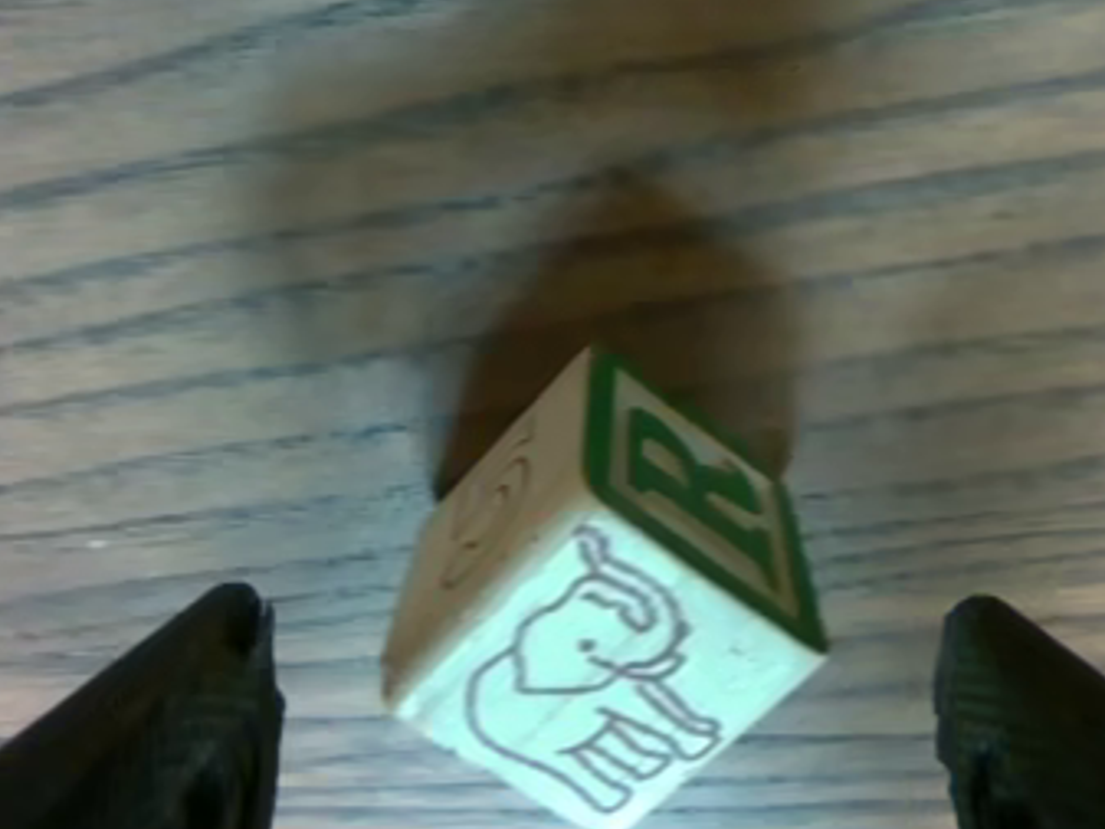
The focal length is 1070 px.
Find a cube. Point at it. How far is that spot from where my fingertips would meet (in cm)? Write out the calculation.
Where the fingertips would meet: pixel (631, 648), depth: about 9.5 cm
Cube: pixel (611, 634), depth: about 9.4 cm
Ahead = object depth - fingertip depth = 9.4 - 9.5 = -0.1 cm
Right of the fingertips: about -0.2 cm
Down from the fingertips: about -0.2 cm
Distance = sqrt(ahead^2 + right^2 + down^2) = sqrt((-0.1)^2 + (-0.2)^2 + (-0.2)^2) = 0.3 cm
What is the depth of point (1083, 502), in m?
0.125
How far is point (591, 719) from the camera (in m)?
0.097
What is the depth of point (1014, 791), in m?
0.082
